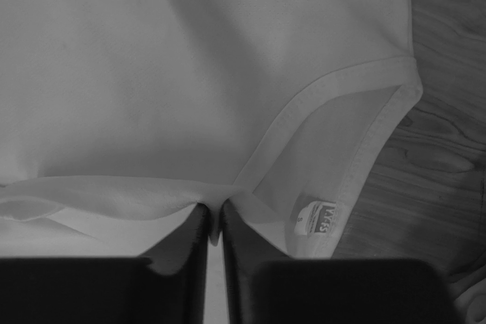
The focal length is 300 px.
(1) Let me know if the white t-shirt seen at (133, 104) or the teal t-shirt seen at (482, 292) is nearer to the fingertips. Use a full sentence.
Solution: Given the white t-shirt seen at (133, 104) and the teal t-shirt seen at (482, 292), the closer one to the gripper is the white t-shirt.
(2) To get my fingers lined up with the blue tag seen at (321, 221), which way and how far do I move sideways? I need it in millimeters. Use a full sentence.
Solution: The horizontal offset in the image from the tool tip to the blue tag seen at (321, 221) is 70 millimeters to the right.
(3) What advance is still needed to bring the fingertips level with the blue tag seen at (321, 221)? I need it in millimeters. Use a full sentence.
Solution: Counting only the direction the gripper points, the blue tag seen at (321, 221) is ahead of the jaw tips by 18 millimeters.
